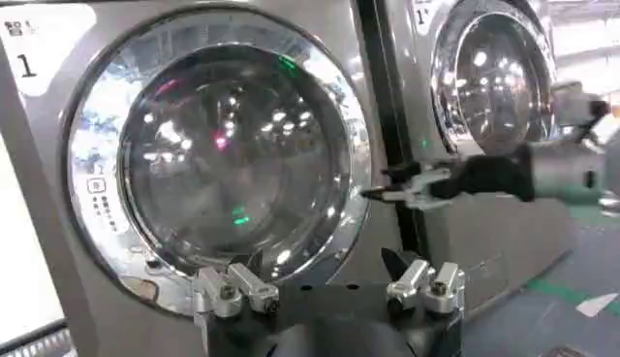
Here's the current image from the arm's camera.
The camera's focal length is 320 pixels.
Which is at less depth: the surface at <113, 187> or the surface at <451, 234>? the surface at <113, 187>
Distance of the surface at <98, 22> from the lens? approximately 19.6 inches
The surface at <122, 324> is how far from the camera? approximately 21.6 inches
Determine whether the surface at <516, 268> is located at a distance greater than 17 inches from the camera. yes
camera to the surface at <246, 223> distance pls approximately 25.6 inches
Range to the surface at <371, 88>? approximately 30.9 inches
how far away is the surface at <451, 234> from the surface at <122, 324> approximately 32.8 inches
